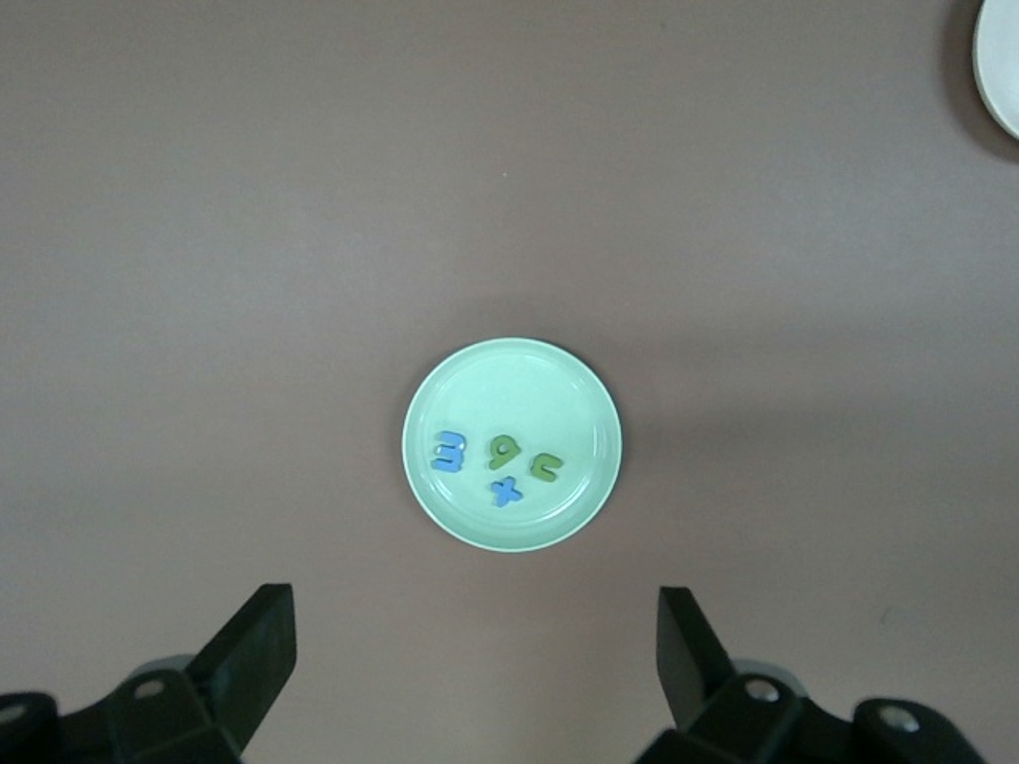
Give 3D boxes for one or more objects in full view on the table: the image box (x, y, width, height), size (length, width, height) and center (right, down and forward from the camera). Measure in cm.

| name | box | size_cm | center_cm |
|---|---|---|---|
| mint green plate | [403, 337, 220, 215] | [19.6, 19.5, 1.8] | [0.3, 5.9, 57.9] |

